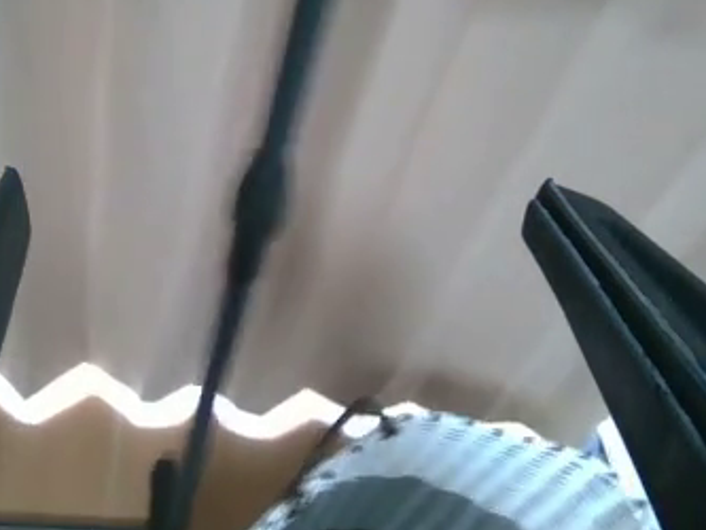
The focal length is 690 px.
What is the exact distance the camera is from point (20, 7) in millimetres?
521

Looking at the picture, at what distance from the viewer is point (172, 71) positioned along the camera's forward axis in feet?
1.995

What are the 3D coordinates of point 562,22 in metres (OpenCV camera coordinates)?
(0.180, -0.212, 0.630)

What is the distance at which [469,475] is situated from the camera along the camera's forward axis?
2.675 ft

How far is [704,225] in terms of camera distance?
0.849 meters

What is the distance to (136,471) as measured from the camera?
0.964 meters

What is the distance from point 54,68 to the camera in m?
0.576

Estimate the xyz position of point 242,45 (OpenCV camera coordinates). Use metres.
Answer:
(-0.098, -0.197, 0.605)

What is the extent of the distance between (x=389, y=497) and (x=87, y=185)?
0.510 m

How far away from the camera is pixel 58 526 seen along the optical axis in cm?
88.3

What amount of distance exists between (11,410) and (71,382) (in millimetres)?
93

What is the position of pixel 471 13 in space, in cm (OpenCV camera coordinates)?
(10.1, -21.8, 61.4)

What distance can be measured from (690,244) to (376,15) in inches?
19.09

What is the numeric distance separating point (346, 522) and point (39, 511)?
410mm

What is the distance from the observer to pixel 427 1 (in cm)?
60.1

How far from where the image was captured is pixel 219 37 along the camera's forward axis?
59.1 centimetres

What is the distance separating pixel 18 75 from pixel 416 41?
0.360 m
